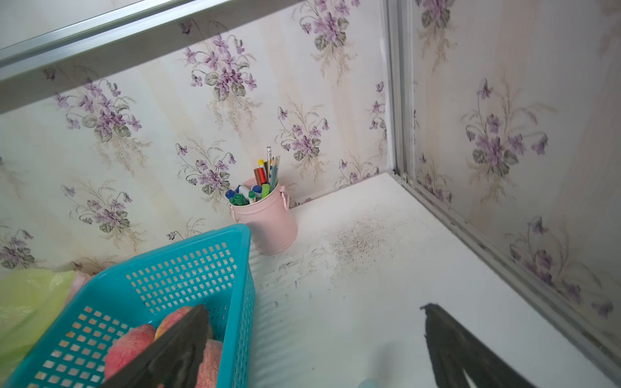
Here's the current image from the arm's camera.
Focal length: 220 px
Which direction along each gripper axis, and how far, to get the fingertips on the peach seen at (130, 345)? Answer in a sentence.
The peach seen at (130, 345) is 232 mm to the left, 196 mm down and 101 mm forward.
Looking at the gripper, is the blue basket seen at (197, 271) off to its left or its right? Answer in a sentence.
The answer is left.
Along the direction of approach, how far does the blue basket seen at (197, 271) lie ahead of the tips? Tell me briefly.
Still 199 mm.
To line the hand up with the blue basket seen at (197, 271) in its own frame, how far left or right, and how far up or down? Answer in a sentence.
To line the gripper up with the blue basket seen at (197, 271) in its own frame, it should move 190 mm to the left and 177 mm down.
